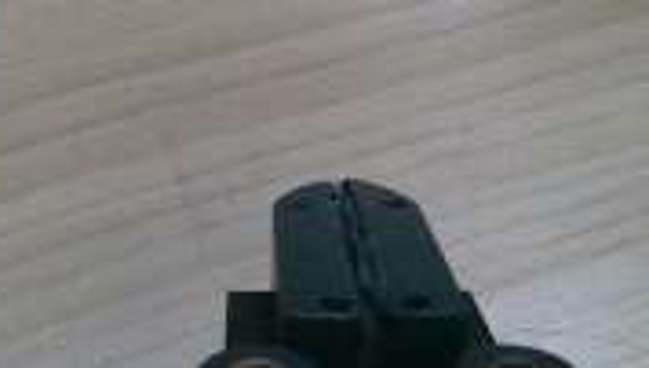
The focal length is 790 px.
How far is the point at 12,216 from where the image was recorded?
0.157 m

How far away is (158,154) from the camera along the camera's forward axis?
0.167 metres

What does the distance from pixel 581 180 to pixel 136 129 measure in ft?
0.316

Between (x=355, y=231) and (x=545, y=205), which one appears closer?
(x=355, y=231)

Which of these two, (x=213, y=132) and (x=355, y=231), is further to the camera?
(x=213, y=132)

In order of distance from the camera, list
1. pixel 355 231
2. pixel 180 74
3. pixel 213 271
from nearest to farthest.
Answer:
pixel 355 231 < pixel 213 271 < pixel 180 74

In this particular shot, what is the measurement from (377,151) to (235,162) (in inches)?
1.21

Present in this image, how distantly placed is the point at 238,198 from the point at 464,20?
74 mm

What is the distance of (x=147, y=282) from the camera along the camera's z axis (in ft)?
0.499

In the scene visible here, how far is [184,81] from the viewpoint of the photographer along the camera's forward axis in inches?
7.03

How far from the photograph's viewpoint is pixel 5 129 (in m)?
0.168

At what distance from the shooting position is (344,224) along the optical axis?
0.100 meters

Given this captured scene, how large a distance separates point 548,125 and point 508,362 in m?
0.114

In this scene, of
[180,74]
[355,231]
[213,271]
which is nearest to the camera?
[355,231]

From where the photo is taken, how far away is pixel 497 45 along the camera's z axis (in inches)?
7.57

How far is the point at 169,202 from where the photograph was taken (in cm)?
16.2

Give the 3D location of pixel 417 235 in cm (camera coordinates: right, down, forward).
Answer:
(1.1, 0.6, 9.5)

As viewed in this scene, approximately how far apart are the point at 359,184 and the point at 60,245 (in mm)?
73

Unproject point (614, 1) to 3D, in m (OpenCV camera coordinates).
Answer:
(0.071, -0.045, 0.203)

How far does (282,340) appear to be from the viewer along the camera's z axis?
81 mm

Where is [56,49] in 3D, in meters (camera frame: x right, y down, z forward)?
(-0.063, -0.031, 0.180)

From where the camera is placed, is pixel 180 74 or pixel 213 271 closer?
pixel 213 271

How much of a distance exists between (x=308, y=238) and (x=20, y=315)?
79 mm
